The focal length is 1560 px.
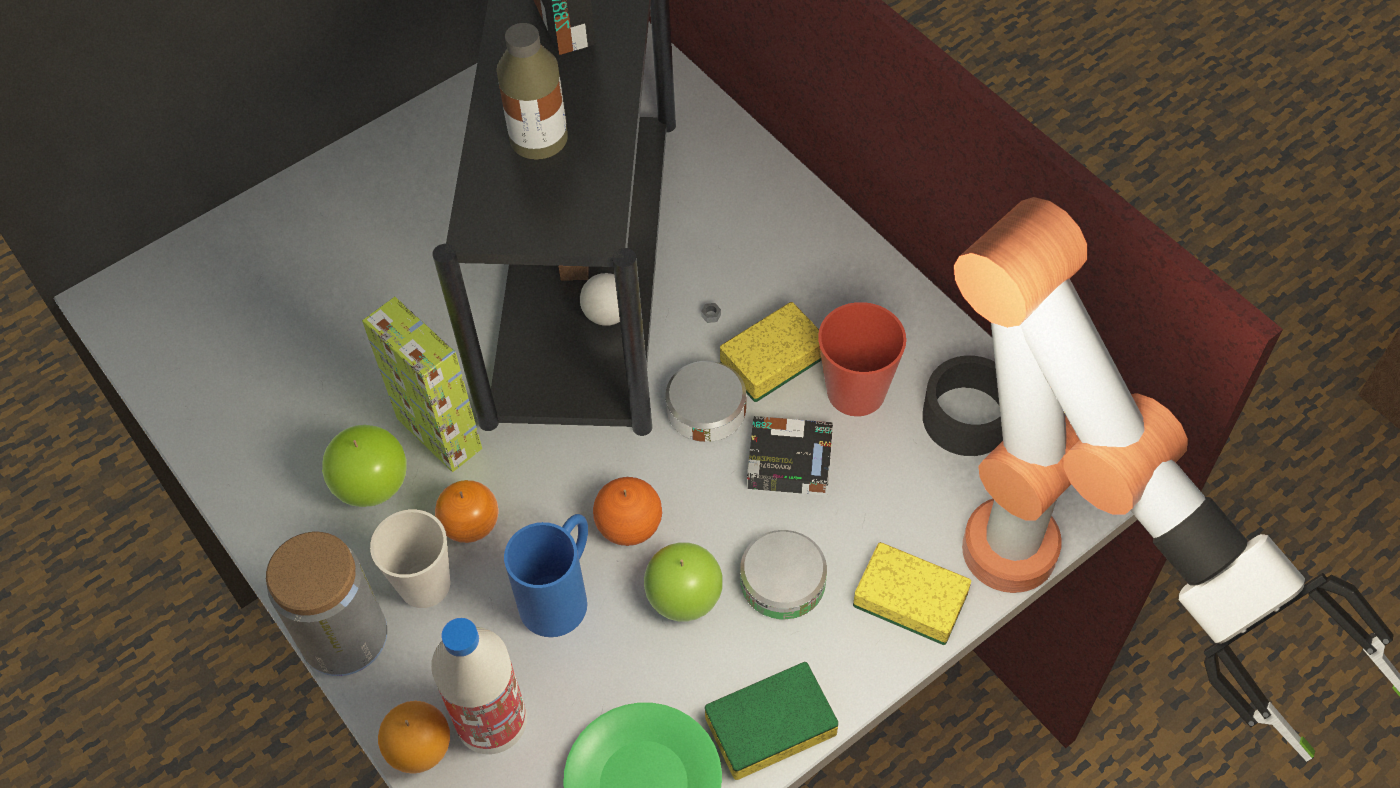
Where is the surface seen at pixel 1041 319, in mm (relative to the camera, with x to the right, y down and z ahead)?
(271, -59, 1238)

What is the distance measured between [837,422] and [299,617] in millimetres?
590

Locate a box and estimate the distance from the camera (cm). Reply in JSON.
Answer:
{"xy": [789, 455], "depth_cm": 160.4}

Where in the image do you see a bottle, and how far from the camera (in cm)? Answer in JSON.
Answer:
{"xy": [531, 94], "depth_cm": 140.3}

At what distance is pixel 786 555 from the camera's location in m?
1.533

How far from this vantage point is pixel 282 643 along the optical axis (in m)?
2.423

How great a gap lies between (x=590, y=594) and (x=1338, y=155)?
1.978 meters

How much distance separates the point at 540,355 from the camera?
1693 mm

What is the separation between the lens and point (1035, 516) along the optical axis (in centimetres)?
140.0

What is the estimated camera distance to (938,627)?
4.895 feet

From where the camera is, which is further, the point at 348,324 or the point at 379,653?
the point at 348,324

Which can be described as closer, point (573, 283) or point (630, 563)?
point (630, 563)

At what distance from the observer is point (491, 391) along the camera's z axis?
161.8 cm

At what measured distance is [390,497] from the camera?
1.591 meters

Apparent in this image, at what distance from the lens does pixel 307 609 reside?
1.388 meters

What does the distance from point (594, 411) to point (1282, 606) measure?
2.329 feet

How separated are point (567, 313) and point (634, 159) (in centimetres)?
28.9

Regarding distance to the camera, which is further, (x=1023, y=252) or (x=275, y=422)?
(x=275, y=422)

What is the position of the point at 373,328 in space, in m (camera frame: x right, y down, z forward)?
(-0.316, -0.063, 1.510)
